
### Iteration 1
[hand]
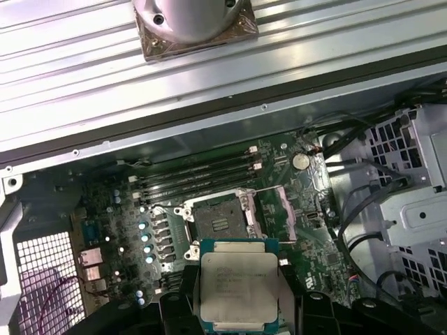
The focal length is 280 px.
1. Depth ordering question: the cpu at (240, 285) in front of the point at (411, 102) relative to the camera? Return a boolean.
True

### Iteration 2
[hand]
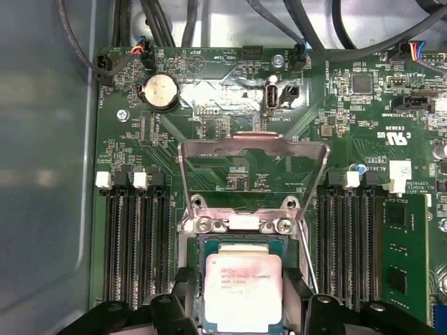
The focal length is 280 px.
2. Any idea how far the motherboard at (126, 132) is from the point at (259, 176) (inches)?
3.3 inches.
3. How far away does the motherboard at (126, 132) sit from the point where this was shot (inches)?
6.6 inches.

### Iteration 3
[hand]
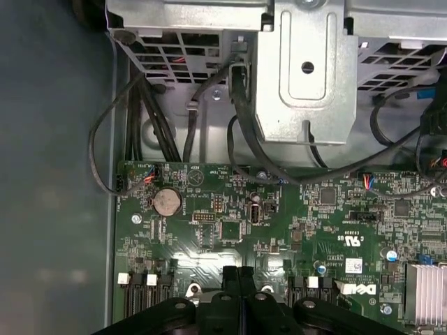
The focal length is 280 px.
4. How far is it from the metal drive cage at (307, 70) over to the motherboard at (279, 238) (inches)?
5.0 inches.

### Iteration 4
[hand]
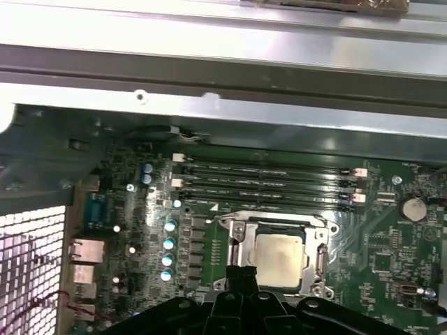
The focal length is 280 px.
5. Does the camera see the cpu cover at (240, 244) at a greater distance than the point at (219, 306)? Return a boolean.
True
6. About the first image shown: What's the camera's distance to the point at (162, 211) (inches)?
13.3 inches.

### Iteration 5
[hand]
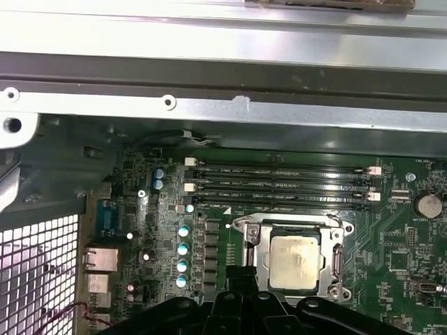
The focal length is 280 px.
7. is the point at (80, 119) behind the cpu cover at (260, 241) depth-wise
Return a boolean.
False
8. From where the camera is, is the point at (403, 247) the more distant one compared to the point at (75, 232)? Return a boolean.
True
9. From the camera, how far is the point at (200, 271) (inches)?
9.1 inches.
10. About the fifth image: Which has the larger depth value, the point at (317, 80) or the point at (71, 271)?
The point at (71, 271).
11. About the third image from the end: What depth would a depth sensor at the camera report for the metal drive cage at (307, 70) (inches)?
5.3 inches.
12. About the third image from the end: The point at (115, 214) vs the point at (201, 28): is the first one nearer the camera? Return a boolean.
False
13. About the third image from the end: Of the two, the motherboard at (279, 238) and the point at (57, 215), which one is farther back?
The motherboard at (279, 238).
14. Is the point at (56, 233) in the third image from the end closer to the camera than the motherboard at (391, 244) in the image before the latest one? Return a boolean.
True
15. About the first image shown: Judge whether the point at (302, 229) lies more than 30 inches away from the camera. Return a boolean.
False
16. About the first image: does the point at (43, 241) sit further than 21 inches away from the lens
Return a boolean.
False
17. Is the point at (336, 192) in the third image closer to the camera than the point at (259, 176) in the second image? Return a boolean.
False
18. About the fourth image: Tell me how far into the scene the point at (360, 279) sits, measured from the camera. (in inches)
9.3 inches.
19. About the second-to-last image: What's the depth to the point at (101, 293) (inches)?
9.1 inches.
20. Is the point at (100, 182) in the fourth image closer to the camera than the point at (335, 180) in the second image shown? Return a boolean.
False
